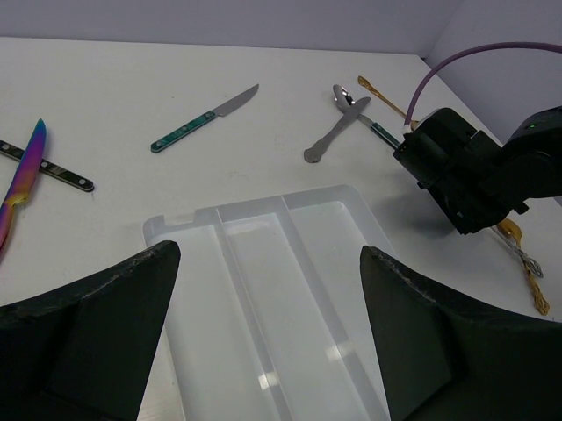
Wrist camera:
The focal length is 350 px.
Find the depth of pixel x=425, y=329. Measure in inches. It's about 3.2 in away.
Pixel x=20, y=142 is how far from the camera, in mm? The depth is 398 mm.
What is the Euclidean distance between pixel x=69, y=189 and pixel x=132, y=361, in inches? About 13.3 in, straight-line.
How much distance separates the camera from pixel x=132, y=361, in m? I'd say 0.106 m.
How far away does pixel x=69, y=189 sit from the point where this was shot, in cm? Roughly 37.8 cm from the viewpoint.
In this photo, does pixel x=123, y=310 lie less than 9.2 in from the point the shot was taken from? Yep.
